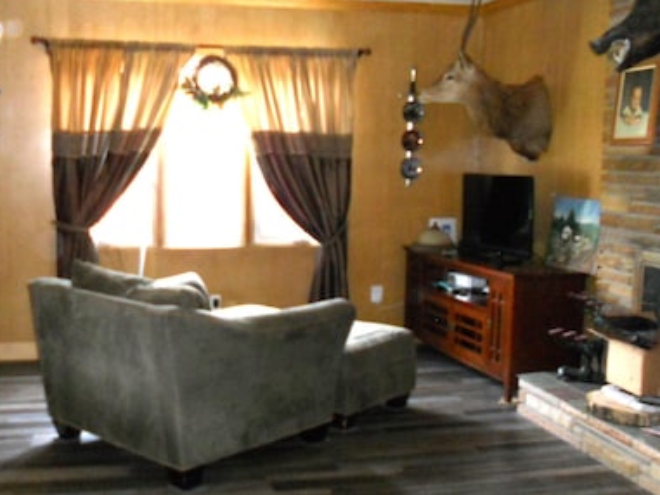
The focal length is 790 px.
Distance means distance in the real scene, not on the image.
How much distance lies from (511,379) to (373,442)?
1061mm

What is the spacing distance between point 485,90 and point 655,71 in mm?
1217

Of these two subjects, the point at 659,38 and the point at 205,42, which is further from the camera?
the point at 205,42

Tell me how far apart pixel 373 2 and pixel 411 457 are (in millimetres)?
3267

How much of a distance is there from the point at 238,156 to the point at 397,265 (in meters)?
1.44

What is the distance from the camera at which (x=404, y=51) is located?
226 inches

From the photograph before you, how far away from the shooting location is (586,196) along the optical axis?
185 inches

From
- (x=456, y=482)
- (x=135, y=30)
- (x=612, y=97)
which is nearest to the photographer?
(x=456, y=482)

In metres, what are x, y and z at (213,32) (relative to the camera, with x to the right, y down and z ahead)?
(-0.79, -1.47, 5.36)

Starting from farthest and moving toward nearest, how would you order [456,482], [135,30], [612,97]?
1. [135,30]
2. [612,97]
3. [456,482]

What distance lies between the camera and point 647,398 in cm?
374

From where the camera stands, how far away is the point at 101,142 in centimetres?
512

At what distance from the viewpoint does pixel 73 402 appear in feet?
12.0

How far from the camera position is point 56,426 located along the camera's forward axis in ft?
12.7

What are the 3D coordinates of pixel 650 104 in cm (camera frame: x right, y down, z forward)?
(162, -72, 408)

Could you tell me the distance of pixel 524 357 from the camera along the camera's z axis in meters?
4.58

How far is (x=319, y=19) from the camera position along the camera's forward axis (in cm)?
556

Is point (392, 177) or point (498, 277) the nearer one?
point (498, 277)

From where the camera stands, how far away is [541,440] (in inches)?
159

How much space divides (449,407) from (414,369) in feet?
1.06

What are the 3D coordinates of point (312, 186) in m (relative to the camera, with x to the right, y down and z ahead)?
(-0.12, -0.43, 5.50)

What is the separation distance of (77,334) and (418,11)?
3.52 meters

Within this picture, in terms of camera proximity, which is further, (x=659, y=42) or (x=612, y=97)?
(x=612, y=97)
